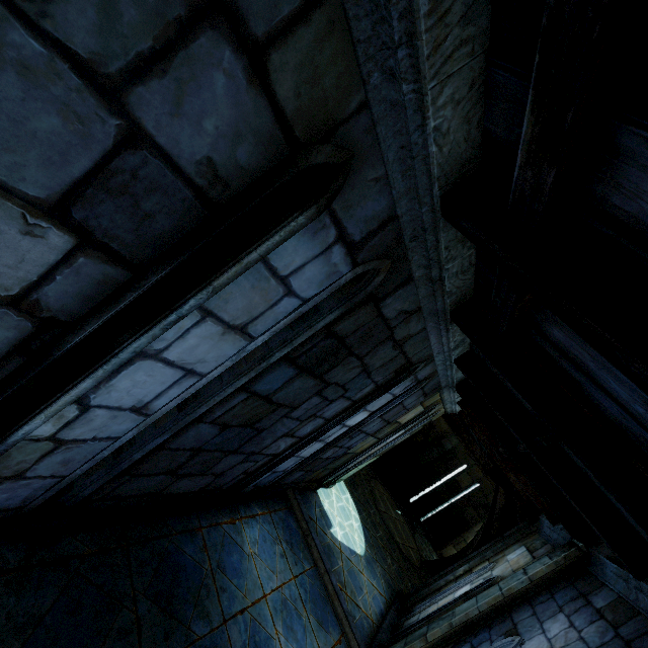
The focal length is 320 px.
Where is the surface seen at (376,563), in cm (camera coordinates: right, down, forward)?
(137, 631, 853)

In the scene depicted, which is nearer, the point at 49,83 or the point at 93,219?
the point at 49,83

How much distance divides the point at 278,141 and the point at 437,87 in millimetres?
707

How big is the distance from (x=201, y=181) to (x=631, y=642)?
4979mm

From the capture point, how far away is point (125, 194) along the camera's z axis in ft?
4.08

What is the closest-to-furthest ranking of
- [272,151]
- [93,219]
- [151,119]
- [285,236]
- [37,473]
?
[151,119] → [93,219] → [272,151] → [285,236] → [37,473]

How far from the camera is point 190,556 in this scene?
394 cm

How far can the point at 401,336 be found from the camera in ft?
11.8

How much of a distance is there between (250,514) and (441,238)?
17.4ft

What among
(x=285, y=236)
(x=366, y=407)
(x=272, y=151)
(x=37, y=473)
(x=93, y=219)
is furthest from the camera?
(x=366, y=407)

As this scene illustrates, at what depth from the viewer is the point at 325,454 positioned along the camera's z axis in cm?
604

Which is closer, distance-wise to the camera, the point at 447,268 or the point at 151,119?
the point at 151,119

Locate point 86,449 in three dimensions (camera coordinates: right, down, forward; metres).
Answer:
(-1.73, 0.91, 2.36)

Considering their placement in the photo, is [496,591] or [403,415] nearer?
[496,591]

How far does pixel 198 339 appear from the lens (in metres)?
2.05

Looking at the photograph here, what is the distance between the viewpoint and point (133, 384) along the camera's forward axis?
208cm

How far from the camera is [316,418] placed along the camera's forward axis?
169 inches

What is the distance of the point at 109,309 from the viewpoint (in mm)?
1569

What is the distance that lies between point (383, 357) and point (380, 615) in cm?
678

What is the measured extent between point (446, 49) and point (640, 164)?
2.68ft

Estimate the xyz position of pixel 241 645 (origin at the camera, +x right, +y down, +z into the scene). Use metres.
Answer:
(-0.97, 3.76, 3.79)

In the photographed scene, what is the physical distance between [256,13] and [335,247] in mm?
1147

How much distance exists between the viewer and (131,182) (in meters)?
1.23
